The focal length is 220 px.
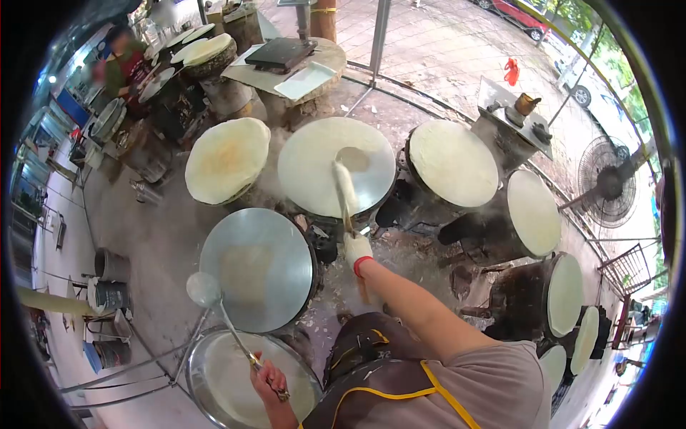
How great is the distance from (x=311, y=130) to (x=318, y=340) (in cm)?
123.4

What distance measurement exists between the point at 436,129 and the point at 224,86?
1.532 metres

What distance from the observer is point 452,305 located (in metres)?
1.365

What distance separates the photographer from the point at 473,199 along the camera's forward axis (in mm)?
679

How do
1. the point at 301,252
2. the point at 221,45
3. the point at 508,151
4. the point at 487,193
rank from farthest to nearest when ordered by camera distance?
1. the point at 221,45
2. the point at 508,151
3. the point at 487,193
4. the point at 301,252

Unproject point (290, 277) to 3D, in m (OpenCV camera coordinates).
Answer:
(-0.156, 0.170, 0.601)

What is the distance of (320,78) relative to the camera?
0.961m

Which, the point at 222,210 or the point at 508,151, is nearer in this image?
the point at 508,151

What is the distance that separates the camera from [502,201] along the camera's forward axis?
0.705m

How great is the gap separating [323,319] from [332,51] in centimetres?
172.5

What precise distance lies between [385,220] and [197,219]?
1448 millimetres

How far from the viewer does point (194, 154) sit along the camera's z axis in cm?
72.8

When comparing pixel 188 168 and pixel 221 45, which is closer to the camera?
pixel 188 168

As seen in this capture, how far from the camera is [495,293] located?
103.1 cm

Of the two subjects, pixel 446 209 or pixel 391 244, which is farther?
pixel 391 244

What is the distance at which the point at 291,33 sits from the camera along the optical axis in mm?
2401

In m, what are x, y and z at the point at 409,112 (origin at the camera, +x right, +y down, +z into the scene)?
(0.633, -1.022, 1.895)

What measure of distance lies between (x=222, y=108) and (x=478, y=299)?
2.663m

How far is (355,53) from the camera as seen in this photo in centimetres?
239.3

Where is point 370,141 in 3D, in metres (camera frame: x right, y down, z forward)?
(0.091, -0.274, 0.752)

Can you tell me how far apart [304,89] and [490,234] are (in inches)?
43.70

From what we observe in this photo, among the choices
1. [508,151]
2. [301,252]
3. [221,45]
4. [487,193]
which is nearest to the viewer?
[301,252]

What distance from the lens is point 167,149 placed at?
1510 millimetres
